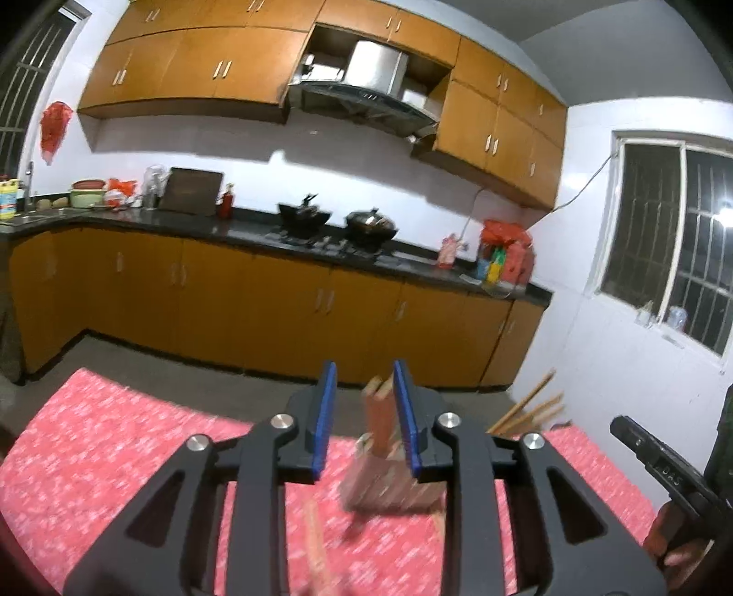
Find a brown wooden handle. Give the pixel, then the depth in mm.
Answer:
(380,422), 200 mm

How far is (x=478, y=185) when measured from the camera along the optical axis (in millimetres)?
1921

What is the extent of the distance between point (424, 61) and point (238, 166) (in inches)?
54.35

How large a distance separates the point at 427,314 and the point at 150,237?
1.523 metres

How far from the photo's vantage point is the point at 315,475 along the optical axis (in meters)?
0.066

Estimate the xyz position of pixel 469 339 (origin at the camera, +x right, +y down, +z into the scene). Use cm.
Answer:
(64.4, 24.6, 165.5)

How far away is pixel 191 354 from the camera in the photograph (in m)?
1.311

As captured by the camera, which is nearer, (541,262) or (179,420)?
(179,420)

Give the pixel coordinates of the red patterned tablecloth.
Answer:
(114, 458)

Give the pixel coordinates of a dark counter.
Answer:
(256,234)

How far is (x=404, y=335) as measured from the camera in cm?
154.5

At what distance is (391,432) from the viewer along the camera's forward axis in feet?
0.717

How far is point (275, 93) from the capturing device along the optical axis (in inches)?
45.07

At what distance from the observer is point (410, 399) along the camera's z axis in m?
0.091

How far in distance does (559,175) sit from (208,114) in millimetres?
2570

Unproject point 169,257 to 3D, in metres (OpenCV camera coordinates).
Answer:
(-0.953, -0.202, 1.122)

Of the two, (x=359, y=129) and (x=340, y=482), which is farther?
(x=359, y=129)

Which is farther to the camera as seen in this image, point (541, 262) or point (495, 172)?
point (541, 262)

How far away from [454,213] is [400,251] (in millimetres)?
519

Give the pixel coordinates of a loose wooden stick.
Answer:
(316,541)

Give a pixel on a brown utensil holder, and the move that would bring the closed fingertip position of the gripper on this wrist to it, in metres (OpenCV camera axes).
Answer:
(389, 481), offset (0.028, 0.172, 0.141)

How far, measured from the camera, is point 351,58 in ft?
3.932
